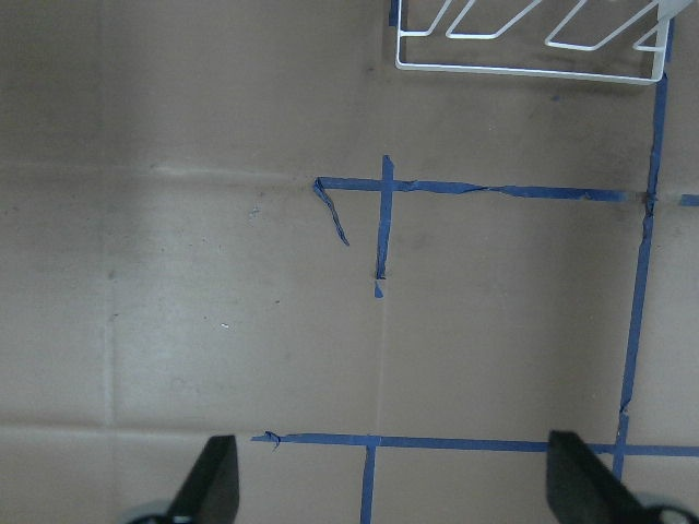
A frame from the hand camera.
Tell me how far into the scene pixel x=202, y=319 sits, measured from the camera.
467 mm
What depth would a depth sensor at the camera report for pixel x=552, y=142?
451 mm
I'd like the distance from the camera to pixel x=149, y=419.
479 mm
